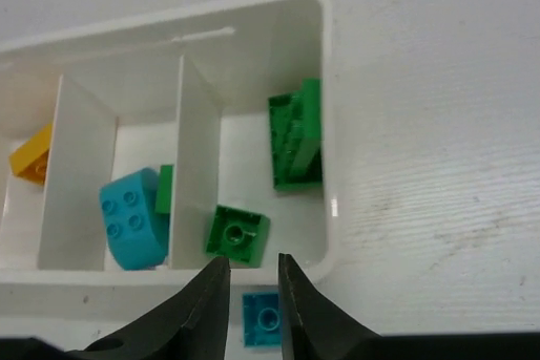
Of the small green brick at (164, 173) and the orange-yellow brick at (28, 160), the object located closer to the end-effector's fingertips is the small green brick.
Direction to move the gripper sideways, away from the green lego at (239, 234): right.
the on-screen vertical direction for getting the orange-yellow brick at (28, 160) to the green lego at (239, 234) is down
